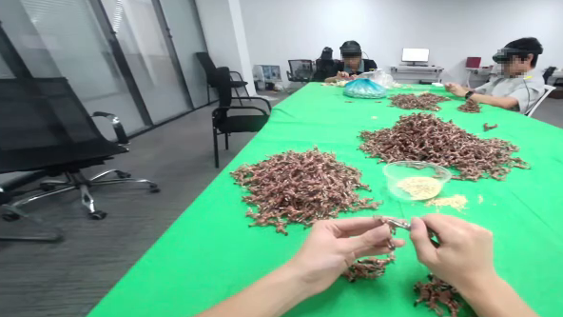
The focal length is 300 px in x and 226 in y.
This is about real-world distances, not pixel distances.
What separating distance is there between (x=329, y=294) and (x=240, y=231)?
0.680 ft

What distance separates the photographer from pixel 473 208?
0.50m

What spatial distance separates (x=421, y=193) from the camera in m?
0.56

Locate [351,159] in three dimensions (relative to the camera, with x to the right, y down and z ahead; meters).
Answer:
(0.185, 0.000, 0.804)

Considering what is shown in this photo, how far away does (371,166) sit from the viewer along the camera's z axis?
0.74m

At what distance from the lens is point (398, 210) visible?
522 mm

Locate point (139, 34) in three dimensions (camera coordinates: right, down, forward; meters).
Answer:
(-2.412, -2.938, 6.724)

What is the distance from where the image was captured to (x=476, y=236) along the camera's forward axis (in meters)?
0.27

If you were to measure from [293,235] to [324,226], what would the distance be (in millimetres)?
153

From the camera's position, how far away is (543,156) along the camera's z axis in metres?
0.74

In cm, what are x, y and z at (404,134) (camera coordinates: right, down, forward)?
(33.5, -9.2, 79.6)

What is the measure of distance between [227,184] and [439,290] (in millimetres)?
502

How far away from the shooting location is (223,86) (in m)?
2.56

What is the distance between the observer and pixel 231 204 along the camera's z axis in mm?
601

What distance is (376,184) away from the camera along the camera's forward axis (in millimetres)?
640

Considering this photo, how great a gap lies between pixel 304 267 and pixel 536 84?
2198mm
